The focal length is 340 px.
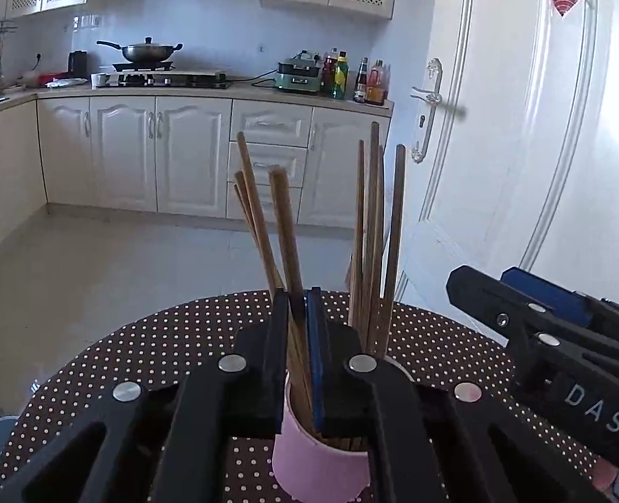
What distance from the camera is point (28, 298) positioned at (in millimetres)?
1082

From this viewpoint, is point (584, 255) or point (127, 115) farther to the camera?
point (127, 115)

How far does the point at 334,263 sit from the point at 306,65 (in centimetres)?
100.6

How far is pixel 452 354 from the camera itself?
353 mm

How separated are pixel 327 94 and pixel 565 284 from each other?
158.3 cm

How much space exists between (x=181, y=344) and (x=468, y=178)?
56.7 centimetres

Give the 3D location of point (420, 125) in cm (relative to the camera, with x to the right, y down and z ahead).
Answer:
(25.6, -28.1, 70.4)

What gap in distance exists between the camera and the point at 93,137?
146.2 cm

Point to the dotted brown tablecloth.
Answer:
(162, 369)

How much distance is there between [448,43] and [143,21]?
6.239ft

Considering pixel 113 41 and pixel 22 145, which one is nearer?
pixel 22 145

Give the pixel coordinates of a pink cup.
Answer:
(322,473)

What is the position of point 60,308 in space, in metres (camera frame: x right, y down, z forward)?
(-1.004, 0.266, 1.102)

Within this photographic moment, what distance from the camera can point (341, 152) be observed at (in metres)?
1.658

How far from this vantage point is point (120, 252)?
149.8 cm

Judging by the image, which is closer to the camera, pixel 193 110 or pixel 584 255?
pixel 584 255

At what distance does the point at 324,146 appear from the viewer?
163.4cm

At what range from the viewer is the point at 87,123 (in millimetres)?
1417

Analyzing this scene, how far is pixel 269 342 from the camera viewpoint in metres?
0.093
